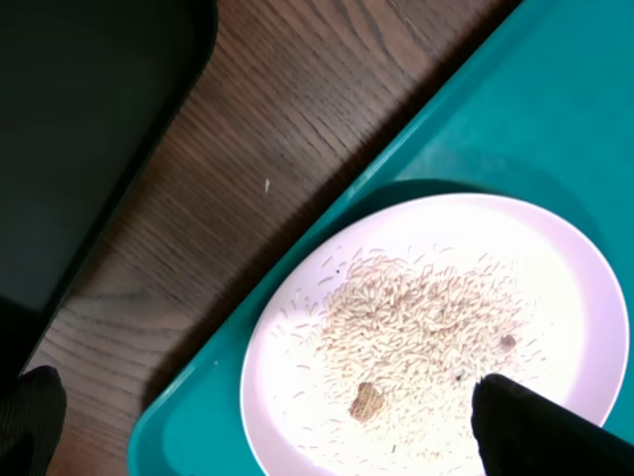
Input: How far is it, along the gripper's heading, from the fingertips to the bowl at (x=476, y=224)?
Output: 4 inches
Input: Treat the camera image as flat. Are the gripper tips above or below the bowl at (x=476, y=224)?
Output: below
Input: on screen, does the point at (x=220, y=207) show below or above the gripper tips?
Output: above
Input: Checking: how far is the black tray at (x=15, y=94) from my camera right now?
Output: 7 inches
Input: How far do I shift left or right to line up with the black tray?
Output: left: 4 inches
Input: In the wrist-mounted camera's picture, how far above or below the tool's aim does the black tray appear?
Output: up: 2 inches
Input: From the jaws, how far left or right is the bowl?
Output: right: 4 inches
